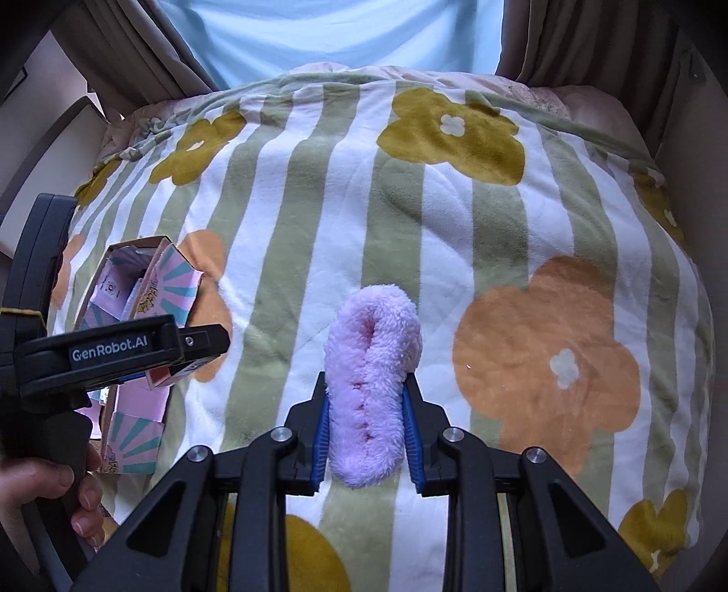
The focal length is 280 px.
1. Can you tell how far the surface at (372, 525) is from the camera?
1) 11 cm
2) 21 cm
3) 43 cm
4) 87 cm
2) 21 cm
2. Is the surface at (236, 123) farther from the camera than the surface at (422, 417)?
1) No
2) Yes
2) Yes
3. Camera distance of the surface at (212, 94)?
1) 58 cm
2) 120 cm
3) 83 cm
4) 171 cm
1) 58 cm
